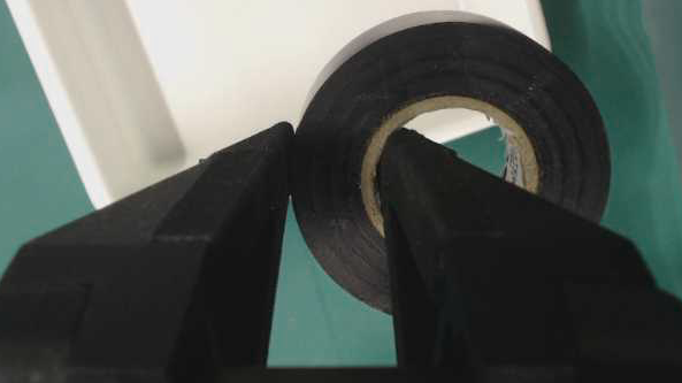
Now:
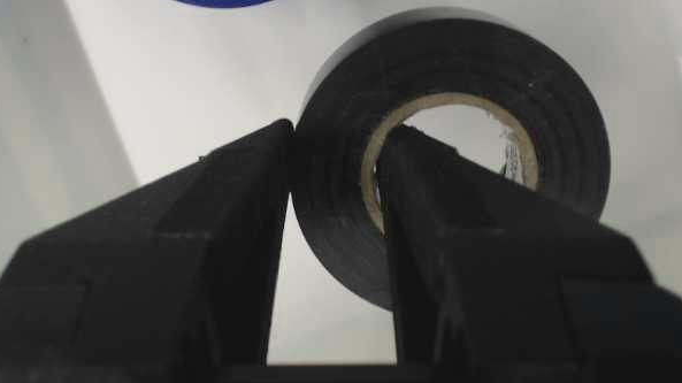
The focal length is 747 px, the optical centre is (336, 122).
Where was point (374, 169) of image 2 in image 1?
moved
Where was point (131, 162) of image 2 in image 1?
[136, 27]
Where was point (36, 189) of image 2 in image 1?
[84, 38]
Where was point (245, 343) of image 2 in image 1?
on the gripper
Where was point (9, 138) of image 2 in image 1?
[70, 8]
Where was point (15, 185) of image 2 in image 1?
[74, 33]
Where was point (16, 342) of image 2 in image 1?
on the gripper
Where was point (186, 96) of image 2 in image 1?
out of view
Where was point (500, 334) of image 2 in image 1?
on the gripper
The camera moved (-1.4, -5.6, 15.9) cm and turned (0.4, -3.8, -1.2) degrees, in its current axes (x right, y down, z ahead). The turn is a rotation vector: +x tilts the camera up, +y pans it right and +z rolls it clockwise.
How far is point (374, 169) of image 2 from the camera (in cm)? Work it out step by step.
Match in image 1: it moved, so can't triangulate
Depth ≈ 15.1 cm
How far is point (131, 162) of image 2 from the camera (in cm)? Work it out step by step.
Match in image 1: (136, 27)
Lens distortion: small
Without the rotation = (136, 27) rotated by (-0.4, 3.8, 1.2) degrees = (190, 30)
Shift in y = 30 − 162 = -132 px
Pixels from centre = 30 − 122 = -92 px
Depth = (focal length × move down − pixels from centre × move ahead) ÷ shift = (747 × (-5.6) − (-92) × 15.9) ÷ (-132) = (-4183.2 − (-1462.8)) ÷ (-132) = -2720.4 ÷ (-132) = 20.6 cm
